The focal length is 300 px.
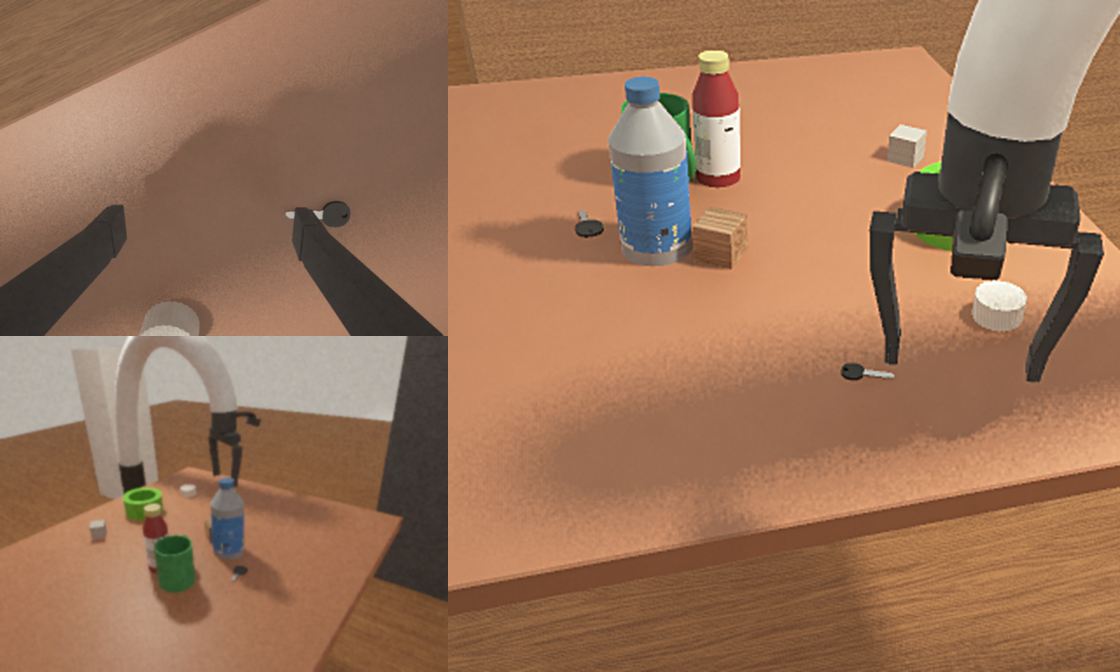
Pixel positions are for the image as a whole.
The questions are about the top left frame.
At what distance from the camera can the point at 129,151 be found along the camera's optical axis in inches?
7.71

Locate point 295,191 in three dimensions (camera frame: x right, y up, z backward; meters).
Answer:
(0.048, -0.016, -0.204)

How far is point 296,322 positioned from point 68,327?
0.186m

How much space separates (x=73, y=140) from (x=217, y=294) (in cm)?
15.3

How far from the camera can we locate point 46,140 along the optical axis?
0.194 metres

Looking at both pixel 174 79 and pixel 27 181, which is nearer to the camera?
pixel 174 79

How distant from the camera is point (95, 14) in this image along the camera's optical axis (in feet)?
2.540

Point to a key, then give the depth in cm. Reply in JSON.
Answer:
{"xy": [331, 213], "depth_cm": 20.6}

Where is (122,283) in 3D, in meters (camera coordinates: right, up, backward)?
(-0.078, -0.088, -0.232)

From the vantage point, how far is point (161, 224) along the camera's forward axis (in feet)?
0.701

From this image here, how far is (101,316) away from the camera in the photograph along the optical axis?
0.243 m

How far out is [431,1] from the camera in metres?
0.165

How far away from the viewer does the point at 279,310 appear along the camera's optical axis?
23.9 cm

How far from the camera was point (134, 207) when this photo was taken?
21.0 cm

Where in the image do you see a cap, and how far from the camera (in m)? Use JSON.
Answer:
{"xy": [170, 320], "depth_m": 0.219}

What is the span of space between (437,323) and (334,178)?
0.159m

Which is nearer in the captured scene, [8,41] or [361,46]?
[361,46]

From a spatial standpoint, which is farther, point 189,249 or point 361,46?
point 189,249

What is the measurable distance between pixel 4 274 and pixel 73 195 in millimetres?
92
